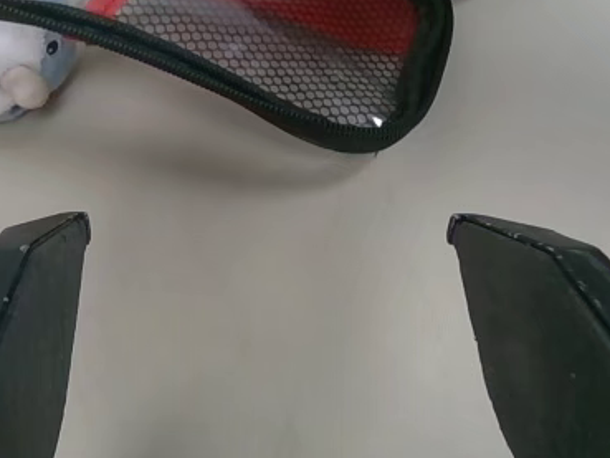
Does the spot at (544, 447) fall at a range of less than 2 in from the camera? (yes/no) no
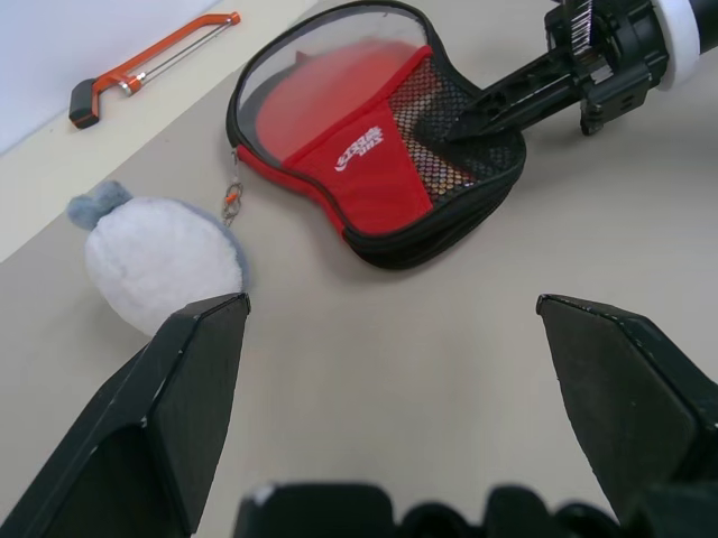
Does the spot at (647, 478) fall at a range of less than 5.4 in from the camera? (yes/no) yes
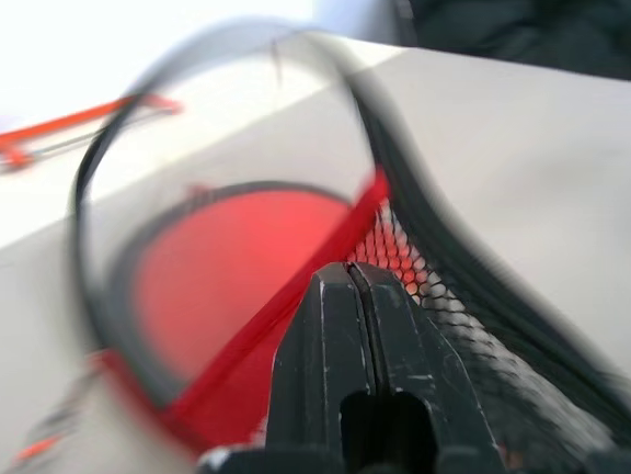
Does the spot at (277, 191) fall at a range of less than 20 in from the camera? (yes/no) yes
